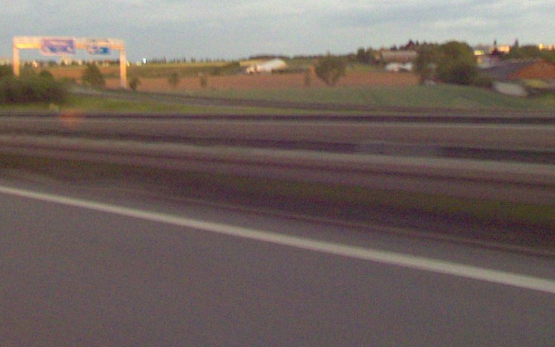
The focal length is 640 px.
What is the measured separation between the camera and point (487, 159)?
9719 mm

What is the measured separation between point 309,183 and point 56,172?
7.97 metres

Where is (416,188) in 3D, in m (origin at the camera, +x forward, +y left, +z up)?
(7.11, -1.52, -0.15)

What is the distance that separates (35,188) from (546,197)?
895 centimetres

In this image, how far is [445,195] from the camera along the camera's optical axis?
6.87 meters

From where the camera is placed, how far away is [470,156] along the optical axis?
9.85 metres

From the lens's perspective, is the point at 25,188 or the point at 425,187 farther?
the point at 25,188

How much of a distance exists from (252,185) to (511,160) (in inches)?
153

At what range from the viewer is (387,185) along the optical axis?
730 cm

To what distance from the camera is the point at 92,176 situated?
14141mm

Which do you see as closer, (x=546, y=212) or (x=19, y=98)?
(x=546, y=212)

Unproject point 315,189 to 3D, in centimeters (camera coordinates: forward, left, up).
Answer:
(965, -56, -22)

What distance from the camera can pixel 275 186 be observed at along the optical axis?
31.5 feet

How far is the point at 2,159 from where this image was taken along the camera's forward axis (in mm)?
15372

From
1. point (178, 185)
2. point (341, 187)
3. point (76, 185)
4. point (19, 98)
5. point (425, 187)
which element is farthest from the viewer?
point (19, 98)

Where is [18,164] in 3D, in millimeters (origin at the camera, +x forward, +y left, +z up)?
(14635, 5879, 208)

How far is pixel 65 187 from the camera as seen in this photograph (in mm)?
12458

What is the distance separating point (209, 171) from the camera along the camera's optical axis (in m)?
9.23

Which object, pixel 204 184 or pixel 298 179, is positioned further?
pixel 204 184

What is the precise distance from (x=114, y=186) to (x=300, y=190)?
3.90 metres

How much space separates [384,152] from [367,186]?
3573 mm

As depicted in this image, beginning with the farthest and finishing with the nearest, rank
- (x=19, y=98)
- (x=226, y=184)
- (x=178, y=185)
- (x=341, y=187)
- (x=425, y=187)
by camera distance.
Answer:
(x=19, y=98) → (x=178, y=185) → (x=226, y=184) → (x=341, y=187) → (x=425, y=187)

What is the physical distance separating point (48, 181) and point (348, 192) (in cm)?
720
